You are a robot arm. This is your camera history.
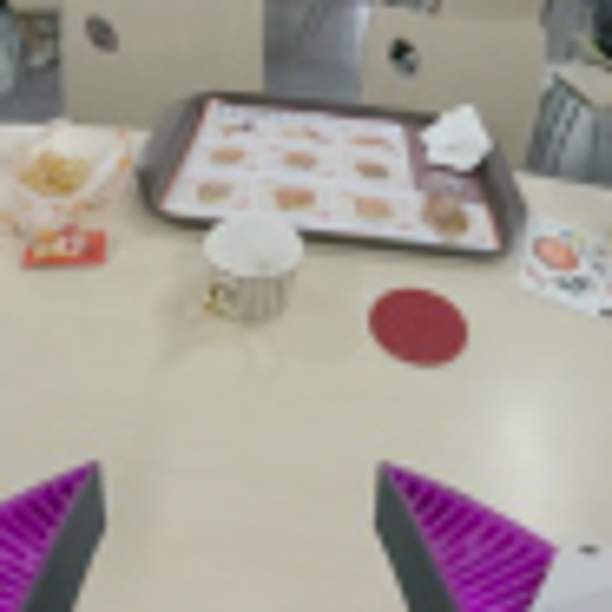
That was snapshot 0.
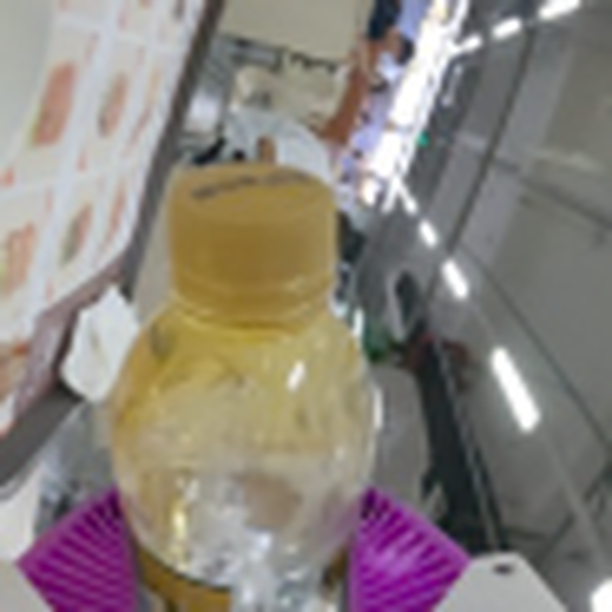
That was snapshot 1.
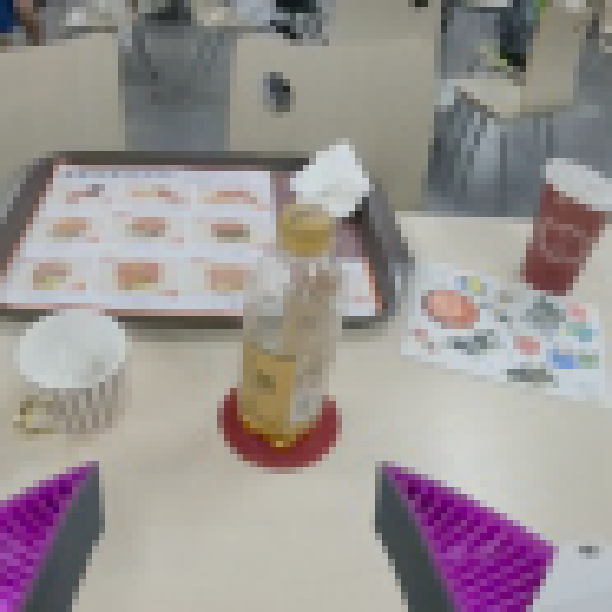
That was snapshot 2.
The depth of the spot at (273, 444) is 40.9 centimeters.
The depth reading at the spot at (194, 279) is 53.3 centimeters.
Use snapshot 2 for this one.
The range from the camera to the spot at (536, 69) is 174.6 centimeters.
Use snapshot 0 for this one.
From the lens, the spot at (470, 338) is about 50.3 centimeters away.
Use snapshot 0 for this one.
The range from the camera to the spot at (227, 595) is 32.5 centimeters.
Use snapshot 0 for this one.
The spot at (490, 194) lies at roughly 65.2 centimeters from the camera.
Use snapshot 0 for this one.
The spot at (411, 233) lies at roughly 59.4 centimeters from the camera.
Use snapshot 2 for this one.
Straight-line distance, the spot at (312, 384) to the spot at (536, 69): 180.6 centimeters.
